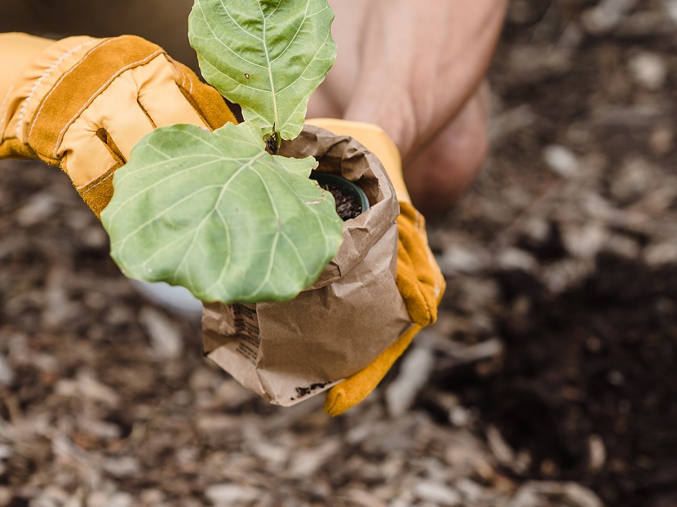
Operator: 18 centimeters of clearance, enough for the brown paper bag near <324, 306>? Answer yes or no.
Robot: yes
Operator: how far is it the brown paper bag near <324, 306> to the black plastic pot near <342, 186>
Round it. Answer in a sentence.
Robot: I'd say 9 centimeters.
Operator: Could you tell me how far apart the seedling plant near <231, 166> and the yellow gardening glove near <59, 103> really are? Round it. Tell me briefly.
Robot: Somewhere around 16 centimeters.
